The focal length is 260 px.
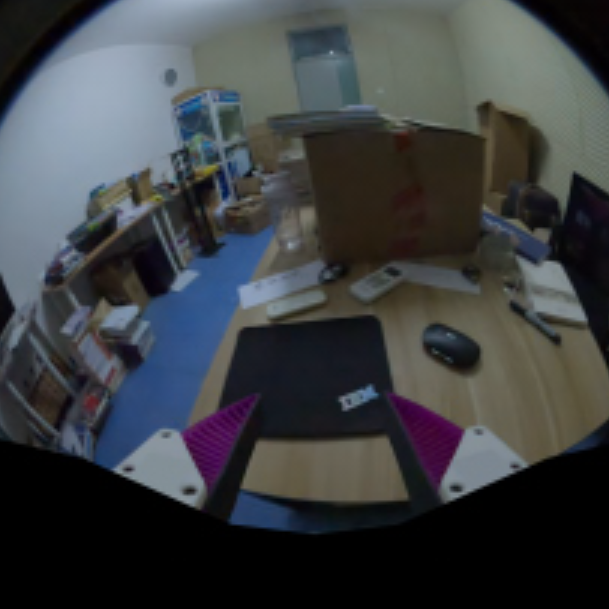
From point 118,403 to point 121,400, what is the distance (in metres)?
0.032

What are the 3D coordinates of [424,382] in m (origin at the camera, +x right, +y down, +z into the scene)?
(0.173, 0.115, 0.343)

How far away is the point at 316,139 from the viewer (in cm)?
42.9

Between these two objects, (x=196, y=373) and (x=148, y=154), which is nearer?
(x=196, y=373)

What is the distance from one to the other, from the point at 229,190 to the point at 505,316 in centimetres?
321.6

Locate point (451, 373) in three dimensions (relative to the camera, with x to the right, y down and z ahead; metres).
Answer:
(0.220, 0.106, 0.342)

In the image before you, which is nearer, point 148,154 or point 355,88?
point 148,154

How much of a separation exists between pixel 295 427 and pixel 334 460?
7.1cm

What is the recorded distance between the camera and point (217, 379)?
41.4 centimetres

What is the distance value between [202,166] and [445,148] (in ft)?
10.062

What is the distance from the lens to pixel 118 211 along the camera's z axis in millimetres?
1696

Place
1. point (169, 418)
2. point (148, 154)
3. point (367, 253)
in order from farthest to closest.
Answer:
point (148, 154) > point (169, 418) > point (367, 253)

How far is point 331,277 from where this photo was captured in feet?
1.866

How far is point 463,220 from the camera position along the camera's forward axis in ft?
1.695

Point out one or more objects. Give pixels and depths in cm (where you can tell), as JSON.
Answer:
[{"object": "dark computer mouse", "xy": [451, 346], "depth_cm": 34.8}, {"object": "wooden desk", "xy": [550, 397]}, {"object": "large cardboard box", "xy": [394, 187], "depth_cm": 47.9}, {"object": "white keyboard", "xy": [277, 289], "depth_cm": 58.7}, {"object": "monitor", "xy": [598, 238]}]

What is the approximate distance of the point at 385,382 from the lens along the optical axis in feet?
1.166

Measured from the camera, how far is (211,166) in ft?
8.648

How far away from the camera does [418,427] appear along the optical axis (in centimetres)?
10.5
